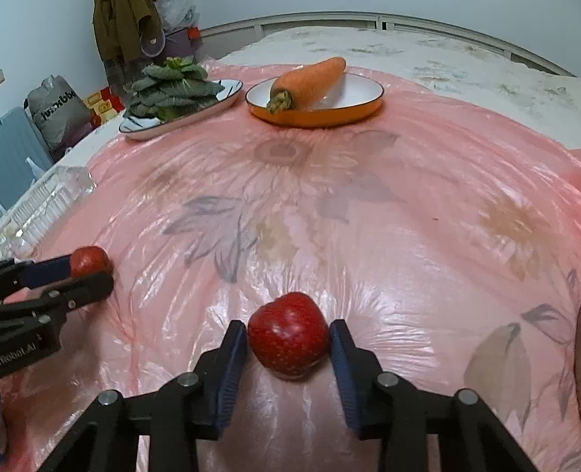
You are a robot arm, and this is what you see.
What's the distance to point (293,102) from the camera position in mm? Just the number.
256
What's the distance to point (239,125) from the camera position in mm? Just the number.
280
What's the distance to point (369,78) from the camera position in mm? Just the number.
338
What's the distance to point (443,349) from the camera position in mm? Just the number.
104
What's the distance to point (195,204) from the camera position in mm? Just the number.
188
